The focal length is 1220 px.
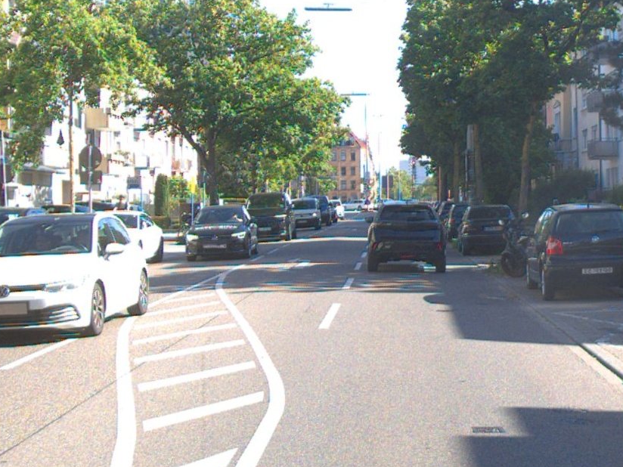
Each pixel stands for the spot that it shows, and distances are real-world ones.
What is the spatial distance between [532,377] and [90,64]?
22.0 meters

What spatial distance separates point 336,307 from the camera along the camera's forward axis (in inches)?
705

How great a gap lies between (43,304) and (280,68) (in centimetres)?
4232

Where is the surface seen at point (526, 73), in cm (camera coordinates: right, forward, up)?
(454, 2542, 321)

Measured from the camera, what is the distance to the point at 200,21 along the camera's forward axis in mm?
52991

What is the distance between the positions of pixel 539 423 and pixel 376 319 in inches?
301

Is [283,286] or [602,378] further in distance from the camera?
[283,286]

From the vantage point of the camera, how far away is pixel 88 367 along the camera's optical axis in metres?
11.9

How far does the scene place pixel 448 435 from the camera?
810 centimetres

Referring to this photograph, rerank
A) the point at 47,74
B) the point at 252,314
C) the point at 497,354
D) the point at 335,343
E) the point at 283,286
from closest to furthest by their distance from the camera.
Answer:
1. the point at 497,354
2. the point at 335,343
3. the point at 252,314
4. the point at 283,286
5. the point at 47,74

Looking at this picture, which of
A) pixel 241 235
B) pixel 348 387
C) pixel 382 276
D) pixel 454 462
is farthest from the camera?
pixel 241 235

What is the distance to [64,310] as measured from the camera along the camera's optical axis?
1471cm

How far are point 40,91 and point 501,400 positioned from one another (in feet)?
71.1

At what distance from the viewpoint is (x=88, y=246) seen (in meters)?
15.8

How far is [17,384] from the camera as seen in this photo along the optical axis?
1083 cm

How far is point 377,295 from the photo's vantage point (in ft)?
66.6

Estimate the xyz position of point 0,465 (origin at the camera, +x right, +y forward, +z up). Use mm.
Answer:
(-1807, 7368, -1291)

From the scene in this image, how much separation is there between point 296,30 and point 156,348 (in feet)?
137

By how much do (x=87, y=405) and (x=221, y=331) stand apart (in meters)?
5.30

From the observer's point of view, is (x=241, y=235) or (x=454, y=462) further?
(x=241, y=235)

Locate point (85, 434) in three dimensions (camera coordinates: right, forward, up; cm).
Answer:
(-150, 834, -127)

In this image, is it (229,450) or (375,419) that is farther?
(375,419)

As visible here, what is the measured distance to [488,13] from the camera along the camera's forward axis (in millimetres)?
26481
